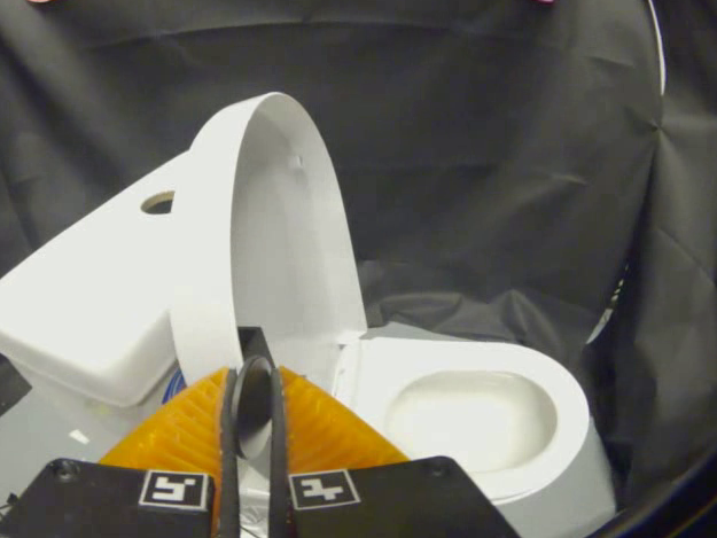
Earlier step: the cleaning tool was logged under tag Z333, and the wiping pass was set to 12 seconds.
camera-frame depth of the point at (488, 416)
around 0.568 meters

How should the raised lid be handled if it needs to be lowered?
Hold it by its edge and lower it slowly so it doesn't slam.

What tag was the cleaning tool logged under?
Z333

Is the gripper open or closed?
Closed

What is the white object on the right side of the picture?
A toilet bowl with its seat

